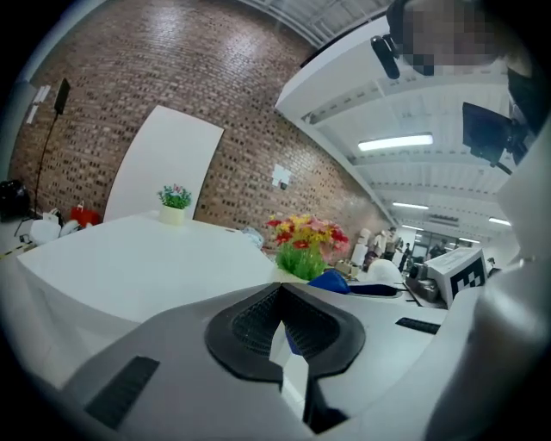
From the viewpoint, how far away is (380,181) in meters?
3.381

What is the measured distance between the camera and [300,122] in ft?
6.216

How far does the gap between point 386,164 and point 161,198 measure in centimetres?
359.3

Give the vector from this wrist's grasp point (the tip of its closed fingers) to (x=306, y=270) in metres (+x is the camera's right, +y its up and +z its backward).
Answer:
(0.035, -0.031, -0.092)

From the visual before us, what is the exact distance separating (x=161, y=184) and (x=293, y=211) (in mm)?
1775

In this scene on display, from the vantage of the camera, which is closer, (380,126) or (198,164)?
(198,164)

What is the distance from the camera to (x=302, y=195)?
2173mm

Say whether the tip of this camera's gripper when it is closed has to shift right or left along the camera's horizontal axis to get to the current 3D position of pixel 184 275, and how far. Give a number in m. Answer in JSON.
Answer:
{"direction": "left", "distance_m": 0.214}

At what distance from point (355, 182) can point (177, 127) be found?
3707 mm

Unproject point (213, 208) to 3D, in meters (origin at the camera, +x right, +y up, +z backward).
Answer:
(-0.795, 0.133, -1.464)

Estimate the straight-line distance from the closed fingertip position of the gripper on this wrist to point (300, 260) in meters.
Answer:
0.099

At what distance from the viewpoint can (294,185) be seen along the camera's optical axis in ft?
6.739

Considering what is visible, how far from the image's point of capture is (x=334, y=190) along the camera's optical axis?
262.4 centimetres

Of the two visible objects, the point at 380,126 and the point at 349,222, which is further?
the point at 349,222

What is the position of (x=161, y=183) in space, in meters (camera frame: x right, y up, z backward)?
(-1.119, 0.334, -0.969)

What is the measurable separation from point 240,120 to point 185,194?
144.7cm

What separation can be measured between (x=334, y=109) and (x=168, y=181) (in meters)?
2.490

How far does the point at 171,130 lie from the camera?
977 mm

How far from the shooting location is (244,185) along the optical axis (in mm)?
1629

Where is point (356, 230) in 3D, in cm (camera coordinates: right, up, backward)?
(224.2, -32.9, -347.0)

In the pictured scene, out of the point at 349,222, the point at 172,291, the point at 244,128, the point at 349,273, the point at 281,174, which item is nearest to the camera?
the point at 172,291

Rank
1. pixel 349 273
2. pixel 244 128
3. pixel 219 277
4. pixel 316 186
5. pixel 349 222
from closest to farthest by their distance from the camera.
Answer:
pixel 219 277 → pixel 244 128 → pixel 316 186 → pixel 349 273 → pixel 349 222

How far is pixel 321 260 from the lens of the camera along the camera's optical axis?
0.607ft

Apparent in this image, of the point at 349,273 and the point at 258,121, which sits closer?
the point at 258,121

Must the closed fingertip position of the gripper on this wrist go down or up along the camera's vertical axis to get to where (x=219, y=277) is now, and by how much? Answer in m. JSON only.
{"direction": "down", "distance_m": 0.088}

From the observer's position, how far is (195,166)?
1.151 meters

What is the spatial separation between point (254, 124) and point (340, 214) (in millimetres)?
2509
